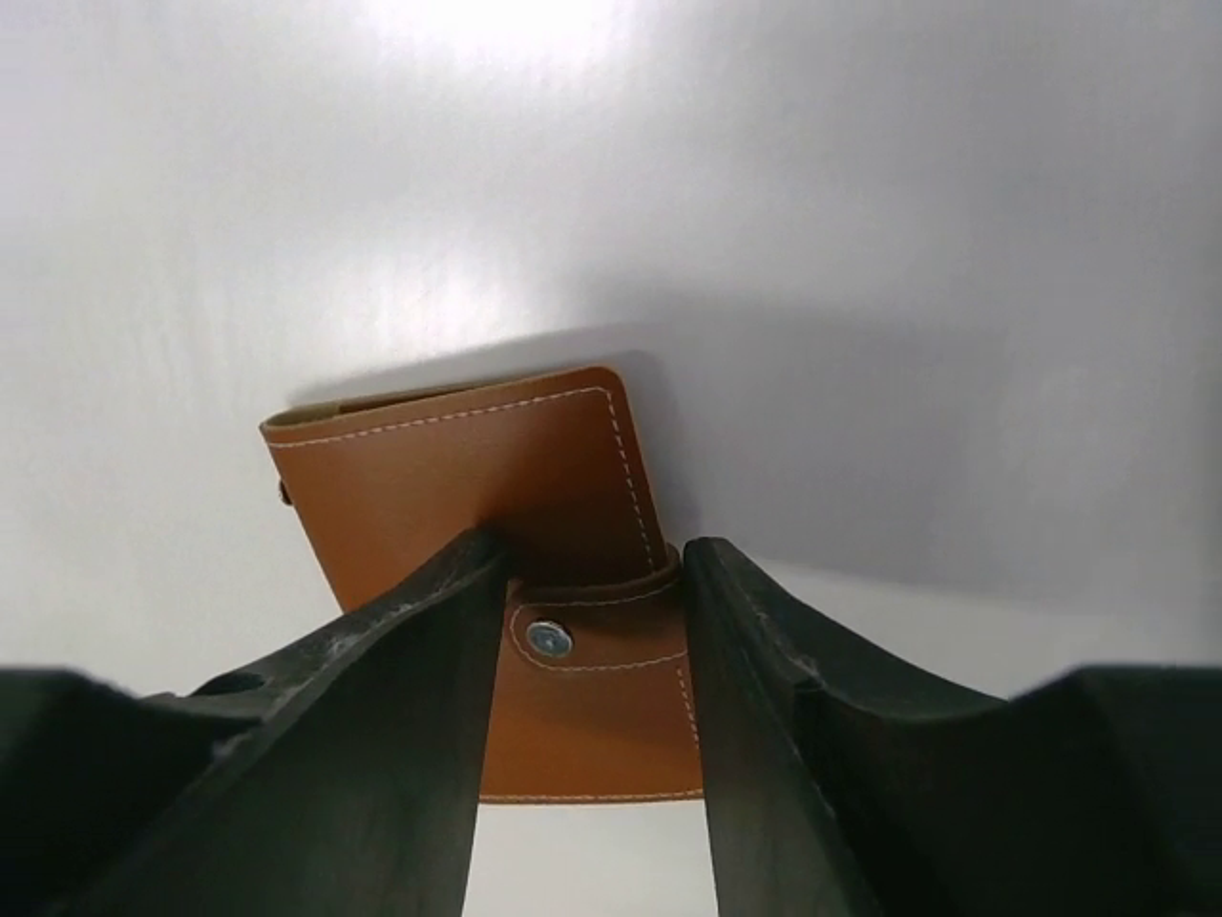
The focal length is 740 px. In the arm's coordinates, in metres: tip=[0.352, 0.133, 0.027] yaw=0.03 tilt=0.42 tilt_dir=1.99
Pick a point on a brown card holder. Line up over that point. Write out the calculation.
Brown card holder: pixel (531, 459)
Going straight down, the gripper lands at: (599, 554)
Gap right in the image ≈ -0.012 m
Gap up in the image ≈ 0.021 m
Image right, in the arm's axes = (cos(yaw), sin(yaw)) = (cos(0.03), sin(0.03)) = (1.000, 0.030)
Image up, in the arm's axes = (-sin(yaw), cos(yaw)) = (-0.030, 1.000)
Move = gap right × image right + gap up × image up = -0.012 × (1.000, 0.030) + 0.021 × (-0.030, 1.000) = (-0.013, 0.021) m
Target = tip + move = (0.352, 0.133) + (-0.013, 0.021) = (0.339, 0.154) m
Distance to move = √((-0.013)² + 0.021²) = 0.025 m
Lined up before the move (within 0.02 m)? 0.025 ≥ 0.02, so no
